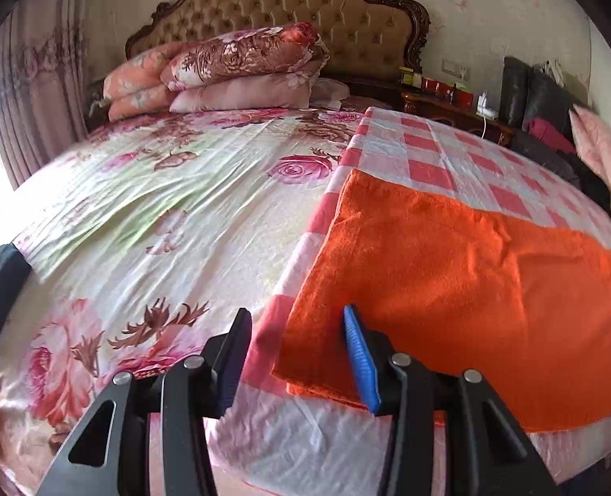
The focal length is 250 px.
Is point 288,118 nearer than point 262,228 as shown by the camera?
No

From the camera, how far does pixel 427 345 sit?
0.381 ft

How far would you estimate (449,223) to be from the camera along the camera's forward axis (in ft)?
0.609

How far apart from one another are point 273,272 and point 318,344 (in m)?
0.203

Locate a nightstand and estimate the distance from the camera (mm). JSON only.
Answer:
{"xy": [453, 104], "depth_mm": 843}

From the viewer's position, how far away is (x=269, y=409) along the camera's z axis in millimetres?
99

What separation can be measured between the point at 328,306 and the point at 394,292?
0.138 feet

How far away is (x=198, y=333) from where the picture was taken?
0.816 feet

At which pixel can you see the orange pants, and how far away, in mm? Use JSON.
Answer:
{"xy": [453, 278], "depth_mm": 145}

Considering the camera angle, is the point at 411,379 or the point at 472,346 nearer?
the point at 411,379

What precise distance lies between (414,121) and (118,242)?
0.596 m

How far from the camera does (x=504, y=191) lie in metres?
0.251

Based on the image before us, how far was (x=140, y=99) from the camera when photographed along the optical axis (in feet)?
3.123

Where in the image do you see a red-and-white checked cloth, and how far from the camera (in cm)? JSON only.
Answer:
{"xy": [440, 157], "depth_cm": 30.1}

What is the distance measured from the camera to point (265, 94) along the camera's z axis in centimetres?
81.3

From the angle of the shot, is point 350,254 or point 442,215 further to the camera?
point 442,215

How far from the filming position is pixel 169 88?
852 mm

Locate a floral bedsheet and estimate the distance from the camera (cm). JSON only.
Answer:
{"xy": [157, 213], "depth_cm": 38.9}

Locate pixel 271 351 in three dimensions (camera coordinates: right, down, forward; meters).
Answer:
(-0.018, 0.054, 0.121)

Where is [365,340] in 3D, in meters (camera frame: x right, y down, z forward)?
(0.022, 0.034, 0.085)

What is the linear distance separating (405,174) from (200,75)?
0.950m
